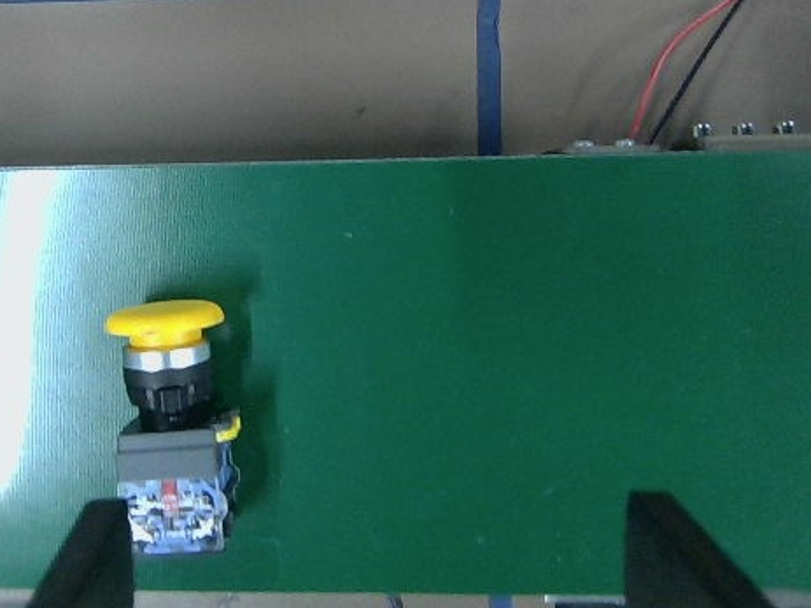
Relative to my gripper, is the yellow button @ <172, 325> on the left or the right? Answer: left
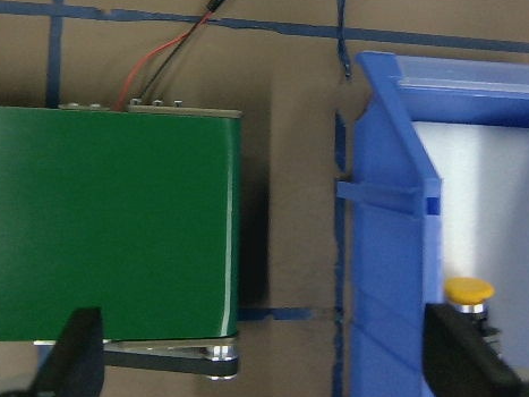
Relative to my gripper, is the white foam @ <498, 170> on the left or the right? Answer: right
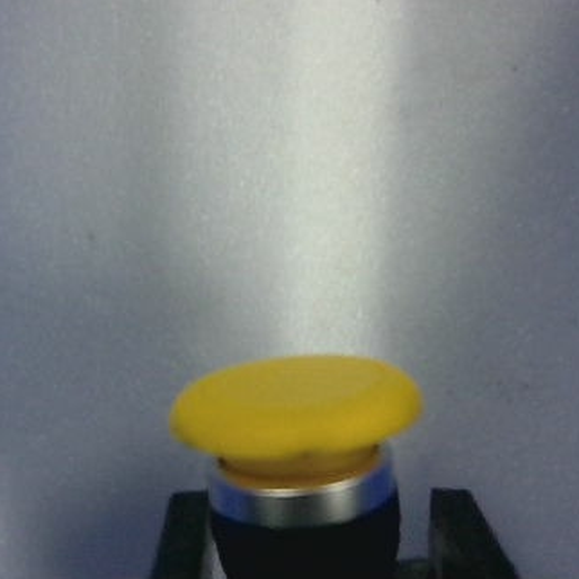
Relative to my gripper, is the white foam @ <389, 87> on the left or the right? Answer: right
